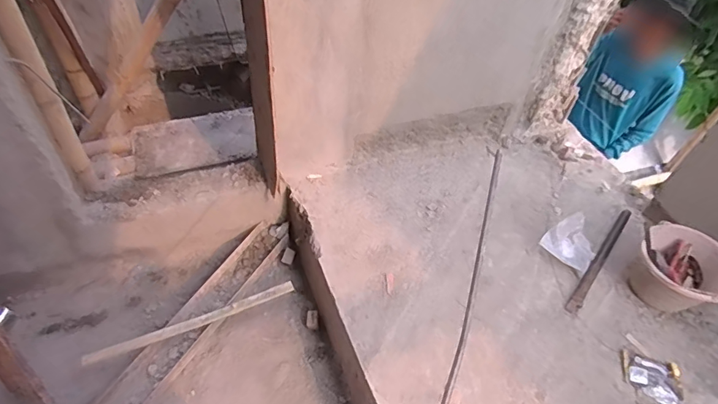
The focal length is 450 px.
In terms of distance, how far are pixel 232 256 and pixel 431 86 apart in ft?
2.875

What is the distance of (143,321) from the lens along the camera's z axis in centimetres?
146.4

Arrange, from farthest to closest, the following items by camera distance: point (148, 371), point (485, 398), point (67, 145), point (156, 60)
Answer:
point (156, 60) → point (67, 145) → point (148, 371) → point (485, 398)

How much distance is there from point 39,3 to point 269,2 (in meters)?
0.924

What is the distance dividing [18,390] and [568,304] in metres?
1.487

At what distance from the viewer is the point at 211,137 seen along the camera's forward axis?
1.930 m

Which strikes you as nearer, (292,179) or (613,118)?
(292,179)

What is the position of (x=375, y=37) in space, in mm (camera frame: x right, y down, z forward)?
(41, -444, 1242)

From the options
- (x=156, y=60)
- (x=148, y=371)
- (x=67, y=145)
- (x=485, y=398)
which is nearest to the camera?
(x=485, y=398)

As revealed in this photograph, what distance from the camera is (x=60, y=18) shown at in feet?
4.743

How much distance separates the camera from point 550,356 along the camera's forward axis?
48.35 inches

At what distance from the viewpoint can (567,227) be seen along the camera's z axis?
1359 mm

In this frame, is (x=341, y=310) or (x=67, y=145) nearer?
(x=341, y=310)

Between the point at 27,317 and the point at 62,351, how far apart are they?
0.223 metres

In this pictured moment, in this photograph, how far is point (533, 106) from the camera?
5.532 ft

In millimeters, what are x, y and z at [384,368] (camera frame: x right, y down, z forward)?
(63, 425, 1161)

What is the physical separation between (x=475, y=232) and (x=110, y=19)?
1681 mm

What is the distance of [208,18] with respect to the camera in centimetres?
193.7

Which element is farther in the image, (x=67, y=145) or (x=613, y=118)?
(x=613, y=118)

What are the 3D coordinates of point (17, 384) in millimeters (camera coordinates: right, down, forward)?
(-874, 466, 1086)

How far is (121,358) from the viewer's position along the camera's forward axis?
129.7 centimetres

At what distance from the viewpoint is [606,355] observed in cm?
122.7

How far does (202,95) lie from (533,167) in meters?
1.610
